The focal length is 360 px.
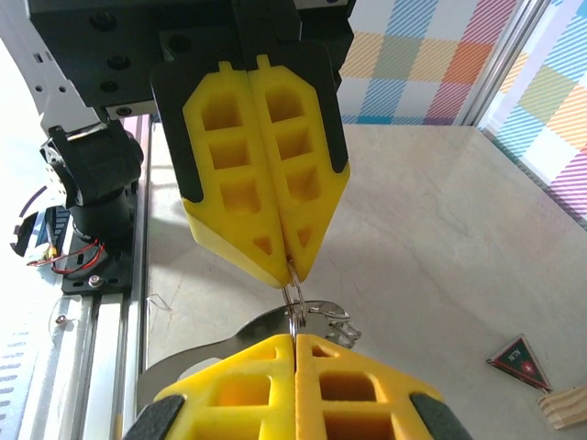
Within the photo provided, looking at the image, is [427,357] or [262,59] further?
[427,357]

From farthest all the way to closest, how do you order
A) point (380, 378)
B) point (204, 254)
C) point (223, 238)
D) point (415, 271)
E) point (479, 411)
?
point (415, 271) > point (204, 254) > point (479, 411) > point (223, 238) > point (380, 378)

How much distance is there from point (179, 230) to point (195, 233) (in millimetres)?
387

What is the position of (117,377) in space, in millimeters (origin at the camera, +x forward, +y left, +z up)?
(338, 162, -147)

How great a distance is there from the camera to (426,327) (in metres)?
0.429

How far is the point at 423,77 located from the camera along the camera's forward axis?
775mm

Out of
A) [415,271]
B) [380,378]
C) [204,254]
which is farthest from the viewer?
[415,271]

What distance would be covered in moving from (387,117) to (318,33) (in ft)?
2.460

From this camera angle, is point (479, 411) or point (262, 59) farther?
point (479, 411)

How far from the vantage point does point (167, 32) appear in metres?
0.099

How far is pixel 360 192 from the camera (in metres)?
0.591

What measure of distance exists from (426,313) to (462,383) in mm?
85

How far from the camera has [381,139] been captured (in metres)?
0.723

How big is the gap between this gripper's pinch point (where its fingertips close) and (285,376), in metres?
0.023

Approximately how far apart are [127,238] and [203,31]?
15.36 inches

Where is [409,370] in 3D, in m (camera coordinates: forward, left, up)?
(0.386, -0.130, -0.161)

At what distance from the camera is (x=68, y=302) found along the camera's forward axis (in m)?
0.381

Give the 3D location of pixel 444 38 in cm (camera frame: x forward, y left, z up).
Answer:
(72.0, -31.3, 37.0)

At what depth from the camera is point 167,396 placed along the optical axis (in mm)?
64

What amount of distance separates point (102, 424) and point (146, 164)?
0.369 meters

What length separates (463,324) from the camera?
0.440 meters

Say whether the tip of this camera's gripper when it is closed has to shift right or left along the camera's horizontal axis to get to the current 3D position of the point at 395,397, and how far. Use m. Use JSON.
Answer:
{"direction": "right", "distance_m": 0.017}

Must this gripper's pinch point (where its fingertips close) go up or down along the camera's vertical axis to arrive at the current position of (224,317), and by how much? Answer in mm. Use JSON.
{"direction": "down", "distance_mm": 71}

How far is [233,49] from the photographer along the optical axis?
10.2 cm

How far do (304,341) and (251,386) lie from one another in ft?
0.059

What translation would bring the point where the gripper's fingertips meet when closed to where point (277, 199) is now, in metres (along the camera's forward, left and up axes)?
(0.011, 0.005, 0.041)

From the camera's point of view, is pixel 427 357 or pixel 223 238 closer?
pixel 223 238
